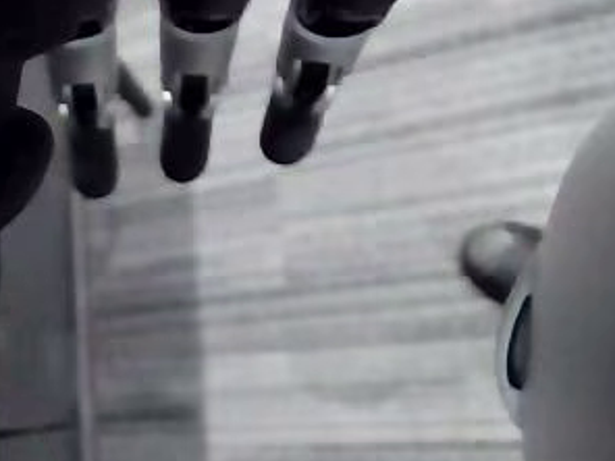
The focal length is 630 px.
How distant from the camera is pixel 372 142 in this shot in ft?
2.109

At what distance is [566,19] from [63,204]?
0.464 metres

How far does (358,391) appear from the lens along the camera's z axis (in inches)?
23.69

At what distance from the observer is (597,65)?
61.0 centimetres

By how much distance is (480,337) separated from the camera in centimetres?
58.8

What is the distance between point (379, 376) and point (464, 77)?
0.934ft

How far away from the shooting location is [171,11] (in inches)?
3.87

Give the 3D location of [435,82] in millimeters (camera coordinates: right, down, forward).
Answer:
(113, -138, 639)

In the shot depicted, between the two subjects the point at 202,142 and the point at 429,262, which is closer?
the point at 202,142

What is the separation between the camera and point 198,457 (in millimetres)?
622

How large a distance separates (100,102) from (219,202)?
0.539 m

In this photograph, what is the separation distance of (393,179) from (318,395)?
216 mm

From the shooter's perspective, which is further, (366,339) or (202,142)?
(366,339)

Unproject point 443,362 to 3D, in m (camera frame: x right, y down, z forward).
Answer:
(0.115, 0.116, 0.591)

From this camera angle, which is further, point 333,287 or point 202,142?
point 333,287

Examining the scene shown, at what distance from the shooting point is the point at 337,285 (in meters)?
0.625

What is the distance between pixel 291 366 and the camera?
24.42 inches

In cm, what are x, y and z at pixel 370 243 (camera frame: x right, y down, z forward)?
(5.6, 1.3, 62.5)

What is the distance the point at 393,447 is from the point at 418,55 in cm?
36.6

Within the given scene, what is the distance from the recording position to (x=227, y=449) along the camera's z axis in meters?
0.618

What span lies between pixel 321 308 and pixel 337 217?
9.0cm
